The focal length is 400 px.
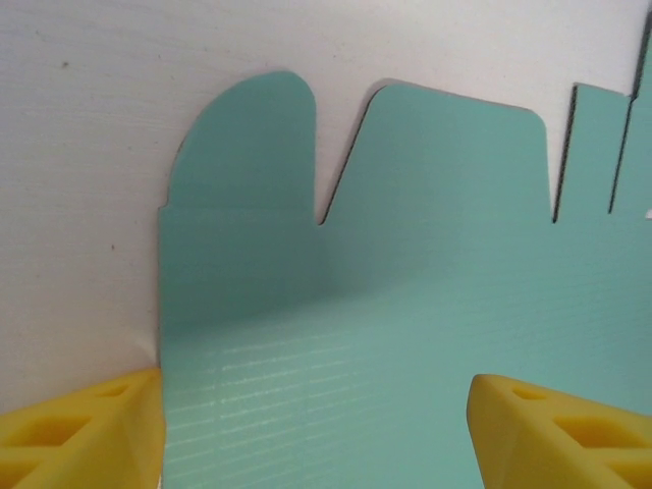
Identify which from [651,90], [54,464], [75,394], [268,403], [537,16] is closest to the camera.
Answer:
[54,464]

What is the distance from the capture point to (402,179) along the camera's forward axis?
11.8 cm

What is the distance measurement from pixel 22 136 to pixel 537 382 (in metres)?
0.193

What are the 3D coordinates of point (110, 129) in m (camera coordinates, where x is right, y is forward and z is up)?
(-0.042, 0.079, 0.023)

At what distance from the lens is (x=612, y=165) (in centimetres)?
16.9

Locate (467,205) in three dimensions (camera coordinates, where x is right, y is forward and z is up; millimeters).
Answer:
(48, 132, 13)

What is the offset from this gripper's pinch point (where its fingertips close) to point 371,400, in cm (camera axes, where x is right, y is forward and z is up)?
(1.4, 3.5, -1.6)

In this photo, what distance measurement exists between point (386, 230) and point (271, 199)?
38 millimetres

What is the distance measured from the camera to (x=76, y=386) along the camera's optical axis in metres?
0.084

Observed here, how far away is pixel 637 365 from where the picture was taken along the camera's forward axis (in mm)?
216

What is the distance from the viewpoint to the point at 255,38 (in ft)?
0.295

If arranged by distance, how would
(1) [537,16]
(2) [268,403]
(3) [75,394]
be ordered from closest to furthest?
(3) [75,394] < (2) [268,403] < (1) [537,16]

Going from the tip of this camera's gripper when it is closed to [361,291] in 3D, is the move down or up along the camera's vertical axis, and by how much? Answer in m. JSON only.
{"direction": "up", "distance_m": 0.021}

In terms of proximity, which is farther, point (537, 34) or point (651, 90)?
point (651, 90)

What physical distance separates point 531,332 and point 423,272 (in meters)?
0.067

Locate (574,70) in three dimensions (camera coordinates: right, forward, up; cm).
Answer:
(9.5, 15.0, 6.6)

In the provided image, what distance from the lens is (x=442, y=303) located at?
0.135 m

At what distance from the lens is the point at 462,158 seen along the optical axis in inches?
5.03

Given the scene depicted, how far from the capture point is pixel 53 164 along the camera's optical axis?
0.075 m

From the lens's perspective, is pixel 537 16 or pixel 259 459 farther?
pixel 537 16

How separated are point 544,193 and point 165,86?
0.442ft

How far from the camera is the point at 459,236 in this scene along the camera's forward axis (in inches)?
5.23

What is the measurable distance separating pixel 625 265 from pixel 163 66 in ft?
0.698

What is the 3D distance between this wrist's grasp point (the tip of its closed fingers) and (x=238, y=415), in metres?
0.029

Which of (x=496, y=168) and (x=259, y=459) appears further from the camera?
(x=496, y=168)

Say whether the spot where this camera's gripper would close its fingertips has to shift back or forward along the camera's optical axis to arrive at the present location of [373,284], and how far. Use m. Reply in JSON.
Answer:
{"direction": "forward", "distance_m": 0.027}
